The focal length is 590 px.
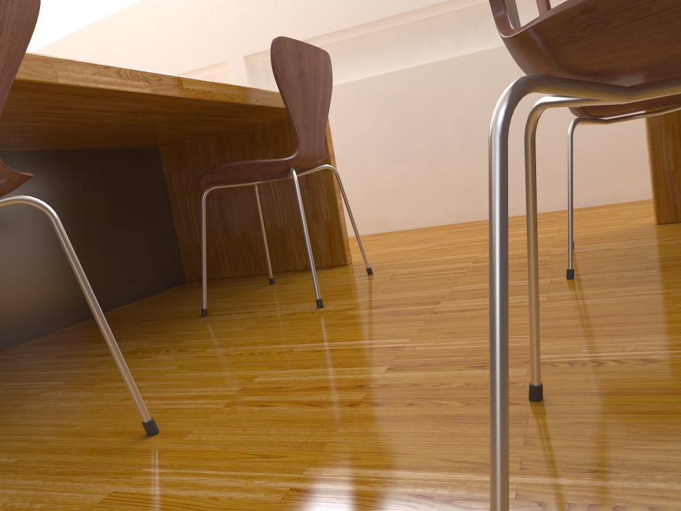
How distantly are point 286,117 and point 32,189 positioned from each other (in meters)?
0.85

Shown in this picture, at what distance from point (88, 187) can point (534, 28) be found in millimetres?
1925

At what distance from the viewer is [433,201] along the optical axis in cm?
297

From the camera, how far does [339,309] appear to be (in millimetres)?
1461

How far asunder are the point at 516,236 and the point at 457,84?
994 mm

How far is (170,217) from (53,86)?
1387 mm

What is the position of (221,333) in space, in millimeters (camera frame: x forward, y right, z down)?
(1422, -286, 187)

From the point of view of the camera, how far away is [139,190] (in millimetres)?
2242

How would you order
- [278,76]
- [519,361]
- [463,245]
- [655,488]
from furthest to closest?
[463,245] → [278,76] → [519,361] → [655,488]

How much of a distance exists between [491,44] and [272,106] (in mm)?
1648

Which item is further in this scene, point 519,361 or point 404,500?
point 519,361

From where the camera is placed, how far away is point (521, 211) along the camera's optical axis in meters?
2.83

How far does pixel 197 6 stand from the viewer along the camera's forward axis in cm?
325

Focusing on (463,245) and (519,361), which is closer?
(519,361)

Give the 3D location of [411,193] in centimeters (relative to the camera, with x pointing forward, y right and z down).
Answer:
(301, 36, -32)

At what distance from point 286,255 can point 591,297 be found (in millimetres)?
1281

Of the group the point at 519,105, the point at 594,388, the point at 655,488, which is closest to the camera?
the point at 655,488

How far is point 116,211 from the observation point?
2.12 meters

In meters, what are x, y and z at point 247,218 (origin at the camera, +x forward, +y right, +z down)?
(2.28, -0.36, -0.14)

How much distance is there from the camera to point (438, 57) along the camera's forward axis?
3.05 m

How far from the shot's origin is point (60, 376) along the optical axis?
1271 millimetres

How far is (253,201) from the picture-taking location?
89.0 inches

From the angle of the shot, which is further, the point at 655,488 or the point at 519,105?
the point at 519,105
